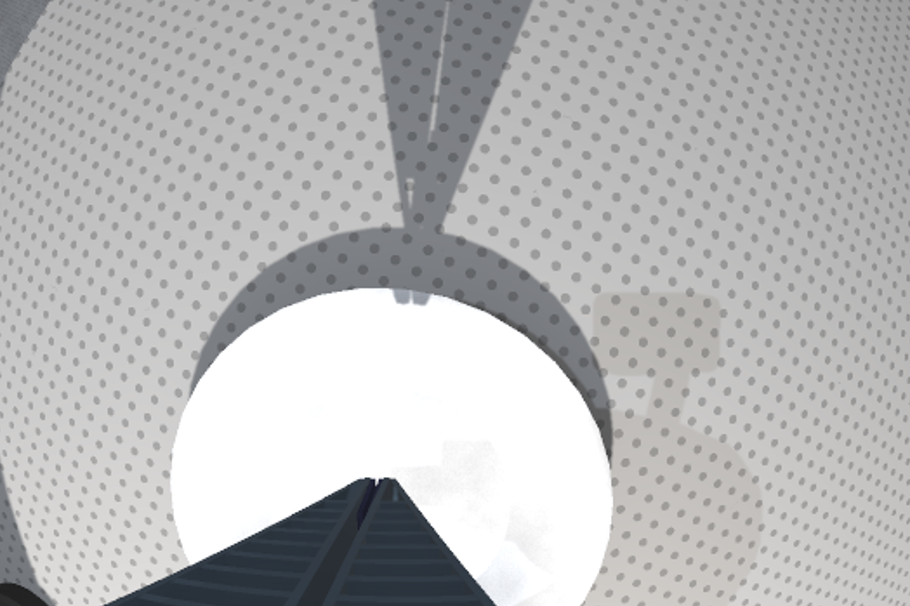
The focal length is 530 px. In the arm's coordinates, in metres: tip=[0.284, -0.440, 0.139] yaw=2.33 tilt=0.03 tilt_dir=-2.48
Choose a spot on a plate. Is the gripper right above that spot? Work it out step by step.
Plate: at (410, 422)
Going straight down, the gripper lands at: (399, 440)
Error right in the image ≈ 0.005 m
Error up in the image ≈ 0.008 m
Image right, in the arm's axes = (cos(yaw), sin(yaw)) = (cos(2.33), sin(2.33)) = (-0.688, 0.725)
Image up, in the arm's axes = (-sin(yaw), cos(yaw)) = (-0.725, -0.688)
Move = error right × image right + error up × image up = 0.005 × (-0.688, 0.725) + 0.008 × (-0.725, -0.688) = (-0.009, -0.002) m
New position = tip + move = (0.284, -0.440) + (-0.009, -0.002) = (0.275, -0.442) m
Length of the move = √((-0.009)² + (-0.002)²) = 0.009 m
Lined up (within 0.02 m)? 0.009 < 0.02, so yes
